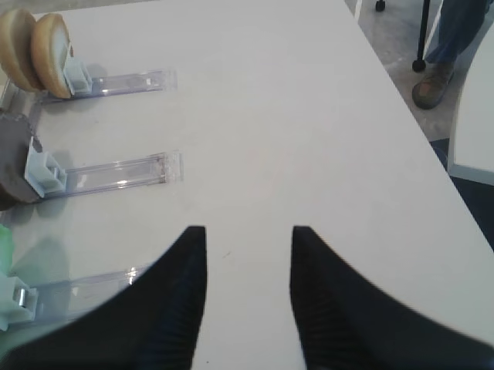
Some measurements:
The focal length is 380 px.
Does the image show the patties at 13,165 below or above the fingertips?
above
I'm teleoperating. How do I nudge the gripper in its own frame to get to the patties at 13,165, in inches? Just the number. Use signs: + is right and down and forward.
(-8.2, 1.7, 8.6)
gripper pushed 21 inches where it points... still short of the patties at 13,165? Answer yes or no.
no
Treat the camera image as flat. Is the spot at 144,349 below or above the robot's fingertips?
below
